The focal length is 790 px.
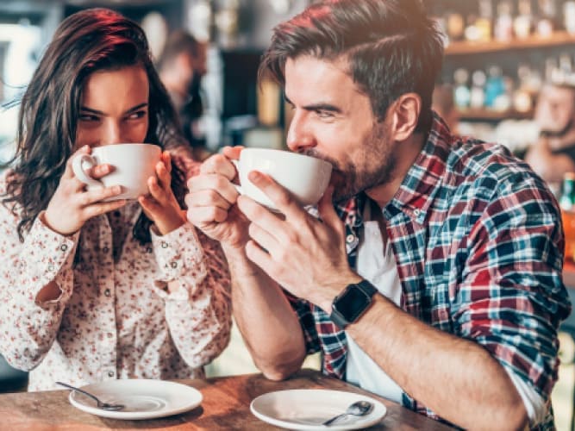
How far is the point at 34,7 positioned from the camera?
27.7 feet

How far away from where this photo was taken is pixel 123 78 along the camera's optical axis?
1.59 metres

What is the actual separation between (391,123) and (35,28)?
323 inches

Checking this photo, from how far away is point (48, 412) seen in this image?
1.27 metres

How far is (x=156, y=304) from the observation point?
1.67 m

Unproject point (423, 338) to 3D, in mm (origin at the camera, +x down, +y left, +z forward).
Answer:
(193, -213, 1231)

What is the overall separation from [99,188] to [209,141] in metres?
5.46

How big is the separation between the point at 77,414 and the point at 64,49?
0.75 meters

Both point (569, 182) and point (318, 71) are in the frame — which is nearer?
point (318, 71)

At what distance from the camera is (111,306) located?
163 centimetres

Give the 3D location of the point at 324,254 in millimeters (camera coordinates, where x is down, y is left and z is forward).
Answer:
(64, -61, 1289)

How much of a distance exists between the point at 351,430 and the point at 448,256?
1.42 ft

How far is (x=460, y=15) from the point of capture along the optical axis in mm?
6027

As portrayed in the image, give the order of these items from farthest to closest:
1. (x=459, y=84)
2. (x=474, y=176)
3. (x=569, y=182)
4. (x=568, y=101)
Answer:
(x=459, y=84), (x=568, y=101), (x=569, y=182), (x=474, y=176)

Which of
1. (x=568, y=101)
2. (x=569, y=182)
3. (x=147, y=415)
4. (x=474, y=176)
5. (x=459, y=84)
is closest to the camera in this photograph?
(x=147, y=415)

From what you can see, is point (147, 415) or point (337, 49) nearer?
point (147, 415)

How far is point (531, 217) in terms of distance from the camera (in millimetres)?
1351

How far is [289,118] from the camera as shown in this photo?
6.38m

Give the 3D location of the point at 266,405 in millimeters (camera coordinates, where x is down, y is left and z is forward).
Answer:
(313, 34, 1292)

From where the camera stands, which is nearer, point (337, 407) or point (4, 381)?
point (337, 407)

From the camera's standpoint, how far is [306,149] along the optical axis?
1498 millimetres

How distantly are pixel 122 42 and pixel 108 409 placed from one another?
758 millimetres

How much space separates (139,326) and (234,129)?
4757 mm
